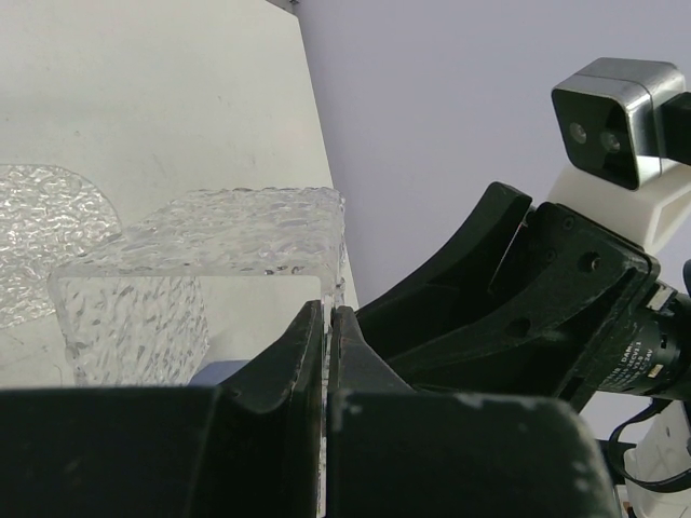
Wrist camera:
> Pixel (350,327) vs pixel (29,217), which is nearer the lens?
pixel (350,327)
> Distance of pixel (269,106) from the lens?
25.4 inches
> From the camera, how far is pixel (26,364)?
12.3 inches
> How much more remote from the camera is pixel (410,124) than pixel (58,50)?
15.7 inches
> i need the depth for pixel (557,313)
5.7 inches
